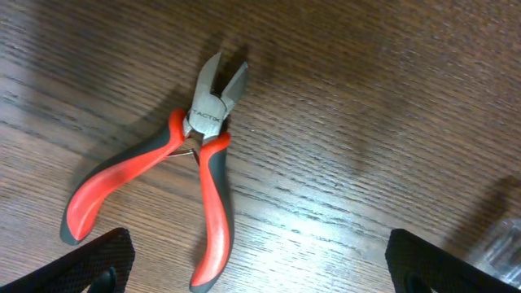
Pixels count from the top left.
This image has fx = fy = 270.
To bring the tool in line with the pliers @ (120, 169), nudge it left.
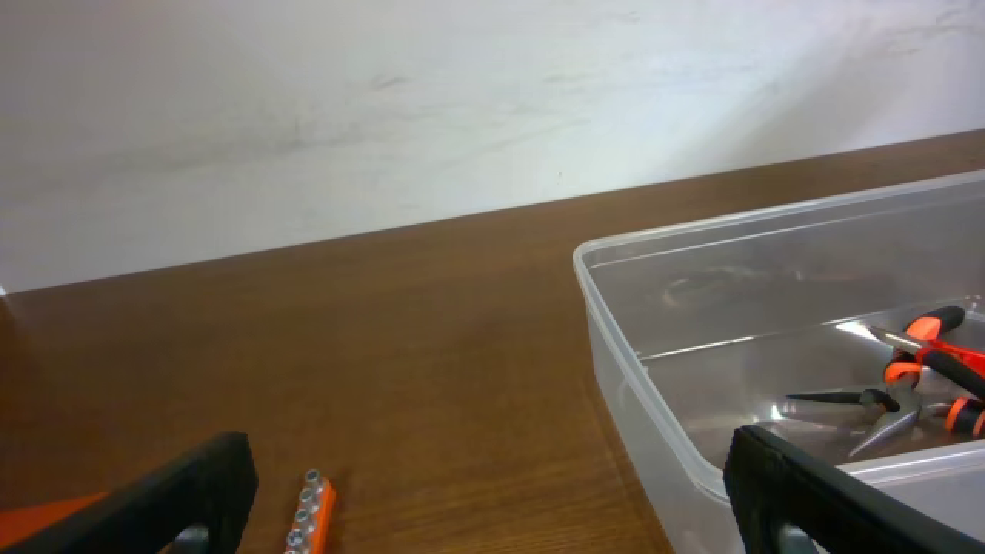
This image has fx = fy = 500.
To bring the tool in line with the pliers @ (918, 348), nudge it right.
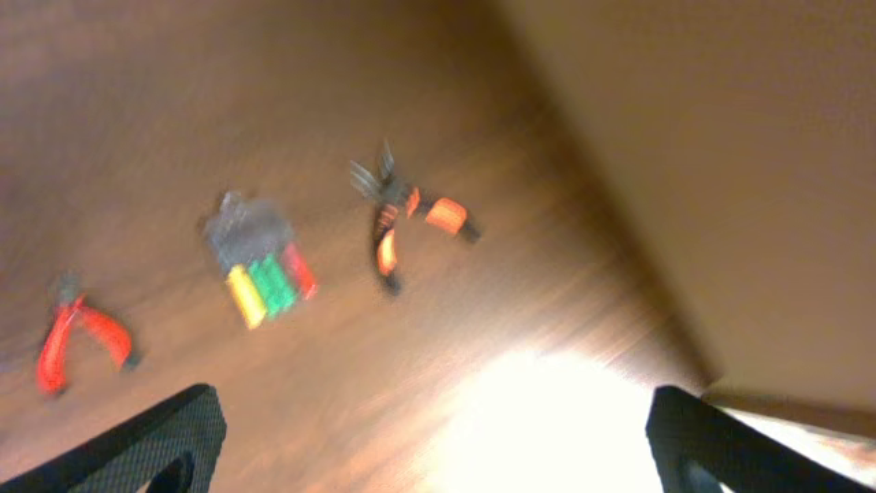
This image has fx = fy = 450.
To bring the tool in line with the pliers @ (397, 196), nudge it left.
